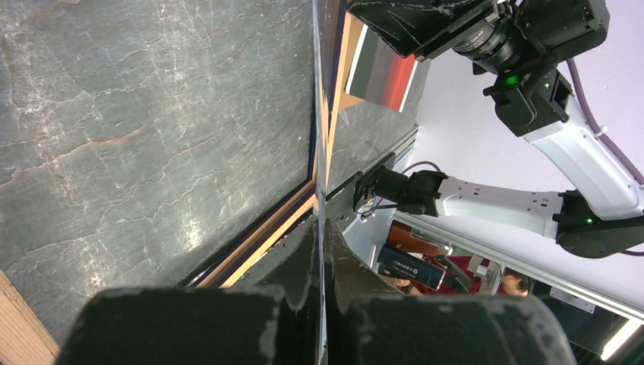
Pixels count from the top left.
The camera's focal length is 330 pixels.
the spot at column 181, row 258 range from camera:
28.5 centimetres
Euclidean the spot at column 95, row 80–the spot at column 302, row 68:
20.3 centimetres
the spot at column 302, row 68 distance to camera:
34.0 centimetres
distance camera to the spot at column 20, row 325:
18.6 centimetres
measured distance the spot at column 485, row 176 to the spot at column 44, row 31:
94.1 centimetres
which nearer the spot at column 44, row 31 or the spot at column 485, row 176:
the spot at column 44, row 31
